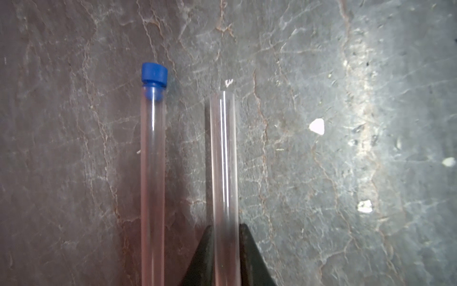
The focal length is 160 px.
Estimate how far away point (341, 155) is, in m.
0.091
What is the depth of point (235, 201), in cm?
10.2
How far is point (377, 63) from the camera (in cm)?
8.8
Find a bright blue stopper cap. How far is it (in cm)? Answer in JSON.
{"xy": [154, 73], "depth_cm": 10.1}
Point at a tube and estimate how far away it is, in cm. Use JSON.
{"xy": [227, 277], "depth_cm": 10.0}
